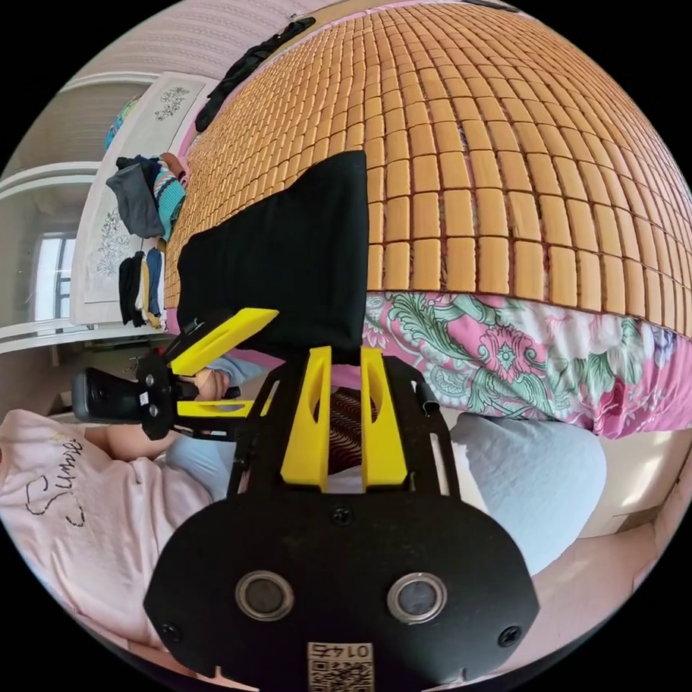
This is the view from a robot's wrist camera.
the spot at 497,283 or the spot at 437,429 farther away ... The spot at 497,283
depth to the spot at 294,242 ... 21 centimeters
distance between the spot at 497,283 and the spot at 437,429 ... 12 centimeters
the spot at 432,316 distance from lens ... 16 centimeters
the spot at 511,312 depth value ... 13 centimeters
the spot at 457,309 camera range ... 15 centimeters
